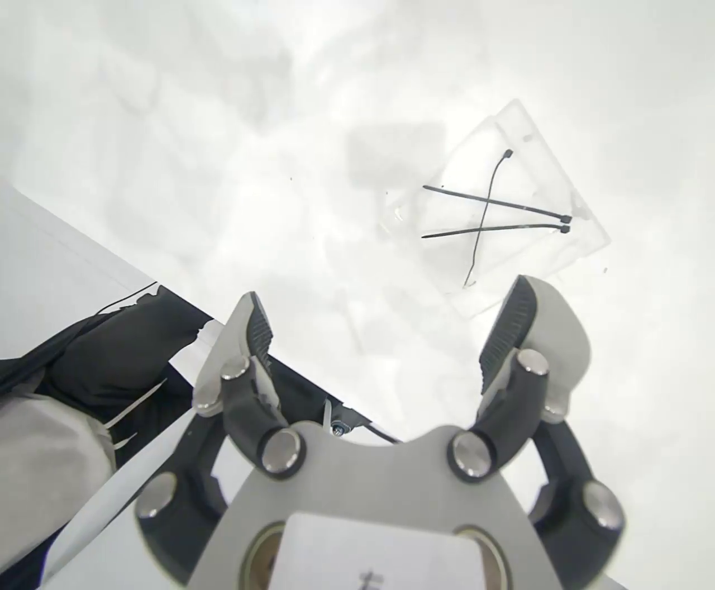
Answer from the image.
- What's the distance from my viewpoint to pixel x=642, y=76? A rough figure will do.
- 0.13m
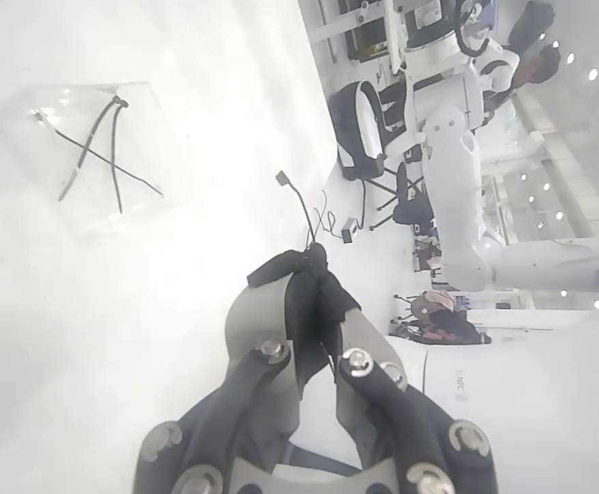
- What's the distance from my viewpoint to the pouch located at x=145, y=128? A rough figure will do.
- 0.31m
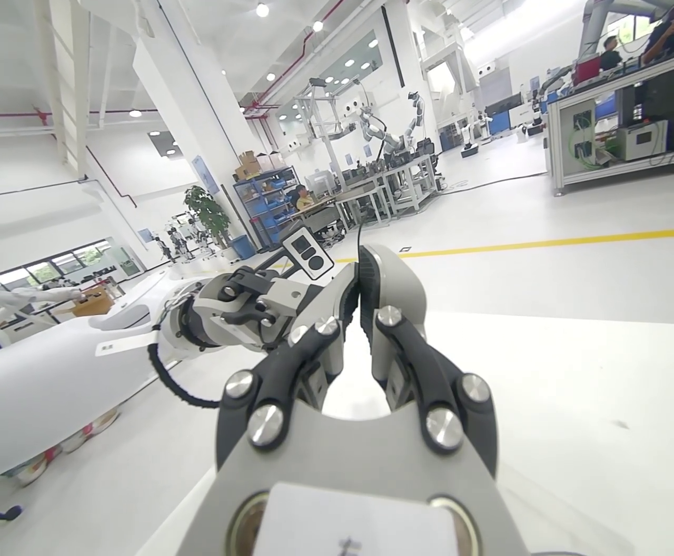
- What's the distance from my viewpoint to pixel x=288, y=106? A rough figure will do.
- 6.48m
